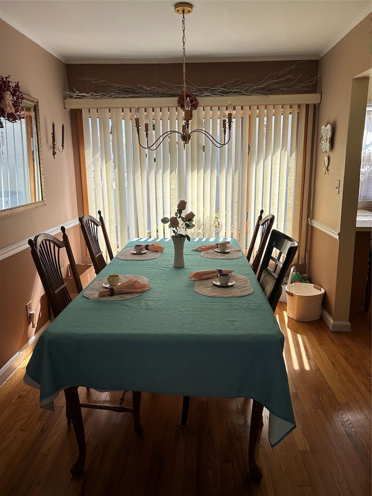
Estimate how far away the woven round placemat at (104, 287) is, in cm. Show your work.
Endpoints: (83, 293), (151, 285)
Physical size ≈ 37.5 cm
Size in pixels = sqrt((151 - 83)^2 + (293 - 285)^2) = 68 px
Focal length ≈ 370 px
Distance from the camera = focal length * physical size / size in pixels = 370 * 37.5 / 68 = 204.0 cm
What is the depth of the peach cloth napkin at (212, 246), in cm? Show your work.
Endpoints: (191, 250), (229, 243)
Physical size ≈ 31.8 cm
Size in pixels = sqrt((229 - 191)^2 + (250 - 243)^2) = 39 px
Distance from the camera = focal length * physical size / size in pixels = 370 * 31.8 / 39 = 301.7 cm
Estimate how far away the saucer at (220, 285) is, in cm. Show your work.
Endpoints: (212, 283), (234, 284)
Physical size ≈ 12.6 cm
Size in pixels = sqrt((234 - 212)^2 + (284 - 283)^2) = 22 px
Distance from the camera = focal length * physical size / size in pixels = 370 * 12.6 / 22 = 211.9 cm
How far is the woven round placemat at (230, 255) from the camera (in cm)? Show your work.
Endpoints: (200, 254), (242, 252)
Physical size ≈ 31.8 cm
Size in pixels = sqrt((242 - 200)^2 + (254 - 252)^2) = 42 px
Distance from the camera = focal length * physical size / size in pixels = 370 * 31.8 / 42 = 280.1 cm
